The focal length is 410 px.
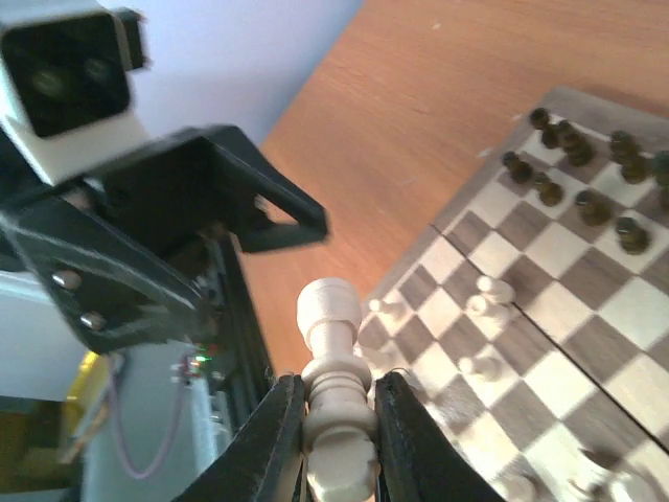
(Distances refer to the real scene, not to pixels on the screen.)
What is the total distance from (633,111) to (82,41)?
0.309 m

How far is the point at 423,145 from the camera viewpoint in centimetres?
43.3

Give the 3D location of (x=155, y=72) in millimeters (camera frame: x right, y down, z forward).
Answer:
(-291, -287, 657)

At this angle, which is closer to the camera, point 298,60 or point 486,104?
point 486,104

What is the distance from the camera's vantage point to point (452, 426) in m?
0.274

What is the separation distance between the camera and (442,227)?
1.120 feet

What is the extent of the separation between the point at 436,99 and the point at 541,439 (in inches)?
13.59

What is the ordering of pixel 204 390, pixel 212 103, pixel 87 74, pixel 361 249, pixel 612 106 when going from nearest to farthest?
pixel 87 74
pixel 612 106
pixel 361 249
pixel 204 390
pixel 212 103

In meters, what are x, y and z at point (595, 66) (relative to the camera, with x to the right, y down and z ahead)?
(0.207, -0.146, 0.321)

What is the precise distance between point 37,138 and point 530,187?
0.292 metres

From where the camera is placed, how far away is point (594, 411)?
21.9 cm

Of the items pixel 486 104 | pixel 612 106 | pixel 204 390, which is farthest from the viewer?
pixel 204 390

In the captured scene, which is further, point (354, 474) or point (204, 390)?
point (204, 390)

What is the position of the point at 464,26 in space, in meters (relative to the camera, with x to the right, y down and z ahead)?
(0.145, -0.251, 0.455)

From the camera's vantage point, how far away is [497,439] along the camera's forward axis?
0.820ft

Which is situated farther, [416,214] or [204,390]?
[204,390]

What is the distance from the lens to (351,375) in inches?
3.41

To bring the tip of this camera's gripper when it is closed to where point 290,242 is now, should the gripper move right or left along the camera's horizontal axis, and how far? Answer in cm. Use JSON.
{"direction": "left", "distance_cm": 2.2}

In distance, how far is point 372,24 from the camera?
2.012 feet

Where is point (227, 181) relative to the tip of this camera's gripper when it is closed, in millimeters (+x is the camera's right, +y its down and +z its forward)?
(-53, -67, 102)

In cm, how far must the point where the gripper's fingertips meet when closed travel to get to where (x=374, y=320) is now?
26.8

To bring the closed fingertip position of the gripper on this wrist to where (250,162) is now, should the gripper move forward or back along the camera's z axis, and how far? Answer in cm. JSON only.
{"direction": "forward", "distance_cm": 8.4}

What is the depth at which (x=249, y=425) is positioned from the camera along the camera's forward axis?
0.066 meters

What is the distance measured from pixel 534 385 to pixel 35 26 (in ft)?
0.953

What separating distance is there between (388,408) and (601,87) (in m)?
0.345

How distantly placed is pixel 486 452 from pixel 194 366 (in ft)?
1.549

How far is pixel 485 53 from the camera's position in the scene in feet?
1.364
